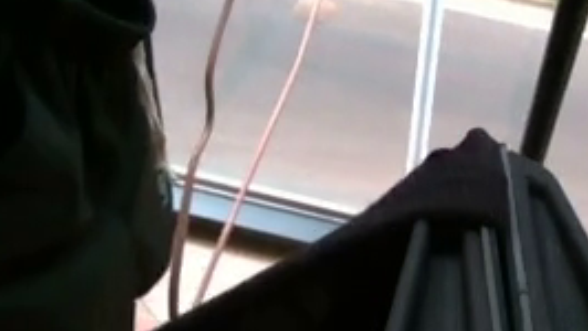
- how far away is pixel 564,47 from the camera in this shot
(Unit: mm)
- 399 mm
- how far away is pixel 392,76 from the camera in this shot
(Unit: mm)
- 1129 mm
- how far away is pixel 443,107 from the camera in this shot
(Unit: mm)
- 1136 mm
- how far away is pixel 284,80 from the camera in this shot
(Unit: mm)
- 1217 mm
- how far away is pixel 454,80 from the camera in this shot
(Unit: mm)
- 1090 mm
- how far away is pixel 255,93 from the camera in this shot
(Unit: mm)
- 1269 mm
